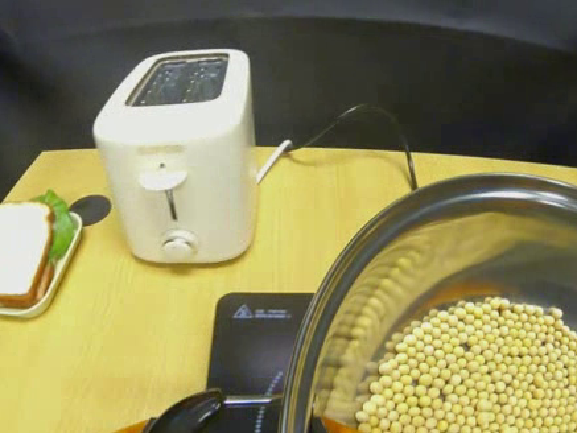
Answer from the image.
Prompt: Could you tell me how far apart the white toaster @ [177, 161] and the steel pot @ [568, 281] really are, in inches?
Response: Close to 10.7 in.

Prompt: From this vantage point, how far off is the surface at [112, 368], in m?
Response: Estimated at 0.280 m.

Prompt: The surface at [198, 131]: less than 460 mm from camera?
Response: yes

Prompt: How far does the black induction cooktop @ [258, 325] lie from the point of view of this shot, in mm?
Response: Somewhere near 277 mm.

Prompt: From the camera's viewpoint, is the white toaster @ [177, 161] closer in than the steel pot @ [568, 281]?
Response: no

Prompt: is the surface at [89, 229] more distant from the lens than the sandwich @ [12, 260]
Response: yes

